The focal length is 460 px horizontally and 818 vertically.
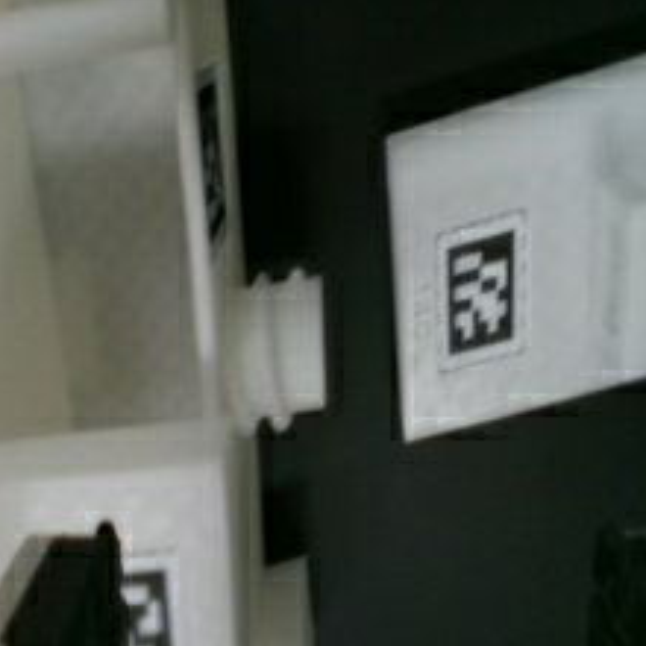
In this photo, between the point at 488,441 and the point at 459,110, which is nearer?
the point at 459,110

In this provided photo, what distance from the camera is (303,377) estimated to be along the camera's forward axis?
0.386ft

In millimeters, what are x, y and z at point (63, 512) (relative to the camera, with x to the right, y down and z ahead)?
(-58, 24, 103)

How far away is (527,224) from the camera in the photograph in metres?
0.140

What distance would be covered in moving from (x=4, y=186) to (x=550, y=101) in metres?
0.157

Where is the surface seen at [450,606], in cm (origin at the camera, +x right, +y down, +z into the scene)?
(5.0, 6.2, 18.1)

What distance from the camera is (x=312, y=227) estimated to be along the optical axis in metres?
0.150

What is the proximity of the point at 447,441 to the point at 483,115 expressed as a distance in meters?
0.066

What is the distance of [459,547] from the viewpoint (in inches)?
6.93

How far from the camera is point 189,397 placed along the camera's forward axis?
0.161m

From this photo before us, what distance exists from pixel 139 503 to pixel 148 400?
0.203ft

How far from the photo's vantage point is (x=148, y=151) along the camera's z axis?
144 mm

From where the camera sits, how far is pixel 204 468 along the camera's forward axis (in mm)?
101

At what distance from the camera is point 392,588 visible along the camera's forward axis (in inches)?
7.05

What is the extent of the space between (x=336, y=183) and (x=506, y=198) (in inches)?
2.03

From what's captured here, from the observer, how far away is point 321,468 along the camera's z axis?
0.168 meters

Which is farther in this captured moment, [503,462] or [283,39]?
[503,462]

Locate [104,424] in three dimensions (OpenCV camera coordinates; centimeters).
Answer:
(-7.6, 2.0, 16.2)

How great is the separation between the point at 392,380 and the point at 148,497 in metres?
0.087

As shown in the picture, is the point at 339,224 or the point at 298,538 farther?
the point at 298,538

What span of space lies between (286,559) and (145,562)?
7.7 cm
